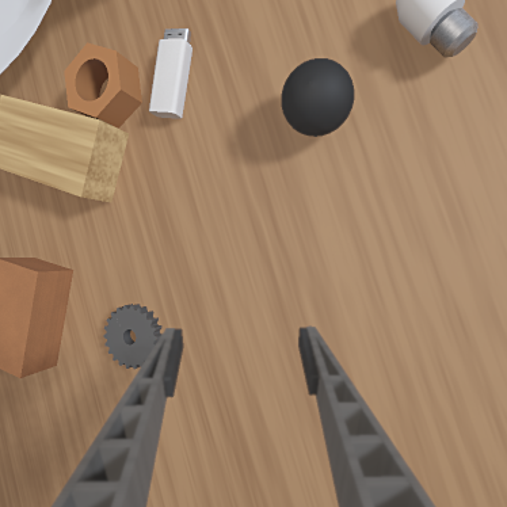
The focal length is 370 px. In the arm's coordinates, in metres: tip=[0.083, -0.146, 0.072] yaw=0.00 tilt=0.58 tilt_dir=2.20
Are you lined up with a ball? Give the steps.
Ball: pixel (317, 96)
Where the gripper would land: (303, 298)
Offset right in the image: about 0.013 m
Offset up in the image: about 0.091 m
Image right, in the arm's axes = (cos(yaw), sin(yaw)) = (cos(0.00), sin(0.00)) = (1.000, 0.000)
Image up, in the arm's axes = (-sin(yaw), cos(yaw)) = (0.000, 1.000)
Move = offset right * image right + offset up * image up = 0.013 * (1.000, 0.000) + 0.091 * (0.000, 1.000) = (0.013, 0.091) m
Target = tip + move = (0.083, -0.146) + (0.013, 0.091) = (0.096, -0.055) m
Distance to move = sqrt(0.013^2 + 0.091^2) = 0.092 m
Lined up (within 0.02 m)? 0.092 >= 0.02, so no
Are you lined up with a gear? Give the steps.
Gear: pixel (122, 338)
Where the gripper would land: (303, 298)
Offset right in the image: about -0.111 m
Offset up in the image: about -0.028 m
Image right, in the arm's axes = (cos(yaw), sin(yaw)) = (cos(0.00), sin(0.00)) = (1.000, 0.000)
Image up, in the arm's axes = (-sin(yaw), cos(yaw)) = (0.000, 1.000)
Move = offset right * image right + offset up * image up = -0.111 * (1.000, 0.000) + (-0.028) * (0.000, 1.000) = (-0.111, -0.028) m
Target = tip + move = (0.083, -0.146) + (-0.111, -0.028) = (-0.028, -0.174) m
Distance to move = sqrt((-0.111)^2 + (-0.028)^2) = 0.114 m
Lined up (within 0.02 m)? 0.114 >= 0.02, so no
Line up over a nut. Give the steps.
Nut: pixel (91, 83)
Where the gripper would land: (303, 298)
Offset right in the image: about -0.131 m
Offset up in the image: about 0.130 m
Image right, in the arm's axes = (cos(yaw), sin(yaw)) = (cos(0.00), sin(0.00)) = (1.000, 0.000)
Image up, in the arm's axes = (-sin(yaw), cos(yaw)) = (0.000, 1.000)
Move = offset right * image right + offset up * image up = -0.131 * (1.000, 0.000) + 0.130 * (0.000, 1.000) = (-0.131, 0.130) m
Target = tip + move = (0.083, -0.146) + (-0.131, 0.130) = (-0.048, -0.016) m
Distance to move = sqrt((-0.131)^2 + 0.130^2) = 0.185 m
Lined up already (within 0.02 m)? 0.185 >= 0.02, so no
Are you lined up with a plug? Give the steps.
Plug: pixel (438, 23)
Where the gripper would land: (303, 298)
Offset right in the image: about 0.061 m
Offset up in the image: about 0.121 m
Image right, in the arm's axes = (cos(yaw), sin(yaw)) = (cos(0.00), sin(0.00)) = (1.000, 0.000)
Image up, in the arm's axes = (-sin(yaw), cos(yaw)) = (0.000, 1.000)
Move = offset right * image right + offset up * image up = 0.061 * (1.000, 0.000) + 0.121 * (0.000, 1.000) = (0.061, 0.121) m
Target = tip + move = (0.083, -0.146) + (0.061, 0.121) = (0.144, -0.025) m
Distance to move = sqrt(0.061^2 + 0.121^2) = 0.136 m
Lined up (within 0.02 m)? 0.136 >= 0.02, so no
